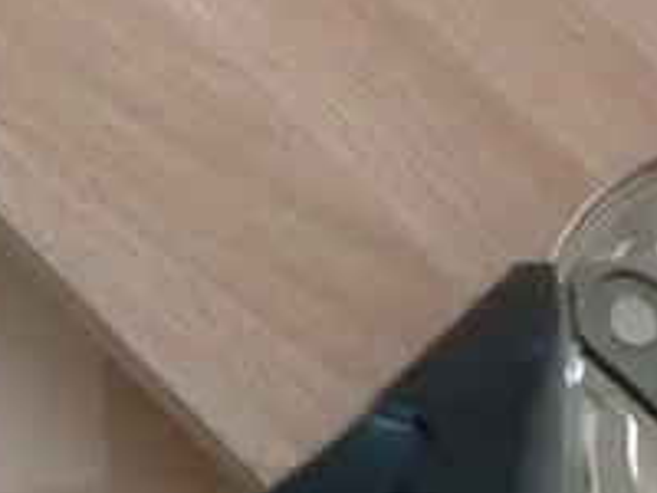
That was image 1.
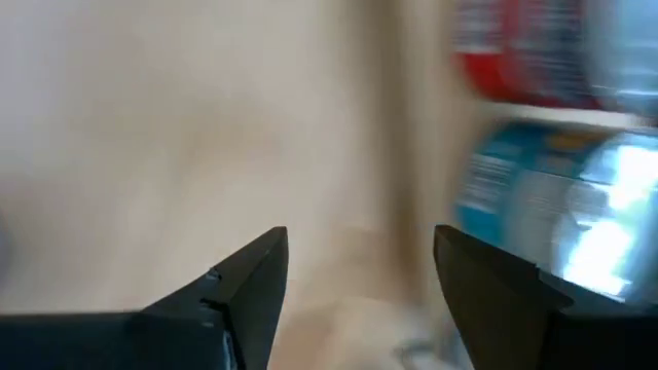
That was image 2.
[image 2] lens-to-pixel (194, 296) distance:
6.2 cm
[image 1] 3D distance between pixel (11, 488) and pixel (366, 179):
8.1 cm
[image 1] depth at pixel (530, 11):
20.7 cm
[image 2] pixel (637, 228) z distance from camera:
15.8 cm
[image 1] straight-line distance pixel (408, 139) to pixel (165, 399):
6.0 cm
